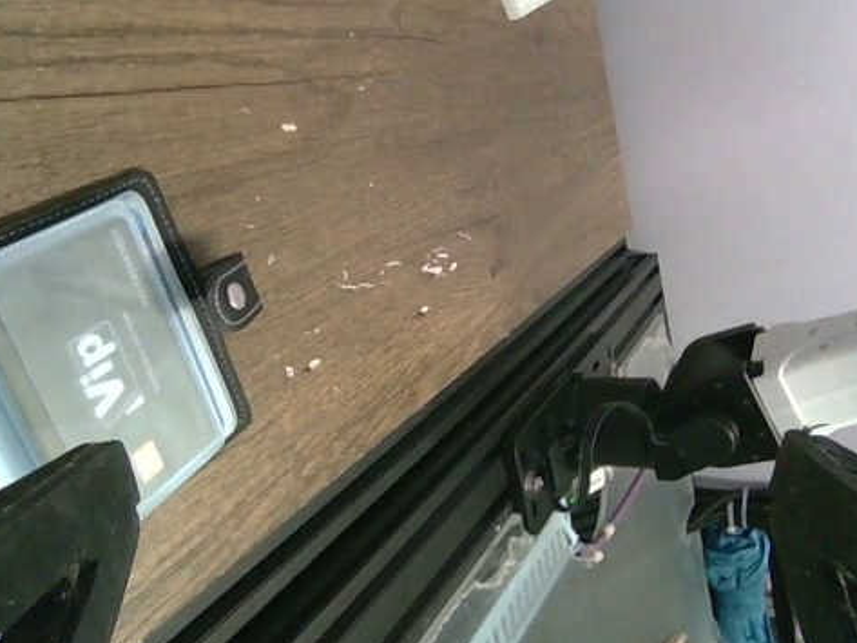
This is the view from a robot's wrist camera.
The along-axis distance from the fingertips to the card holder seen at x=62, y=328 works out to 10.3 cm.
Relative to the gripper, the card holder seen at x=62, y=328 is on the left.
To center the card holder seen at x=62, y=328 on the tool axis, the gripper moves 11.4 cm left and 4.4 cm down.
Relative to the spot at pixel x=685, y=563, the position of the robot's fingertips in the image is higher.
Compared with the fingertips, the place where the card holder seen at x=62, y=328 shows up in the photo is higher.
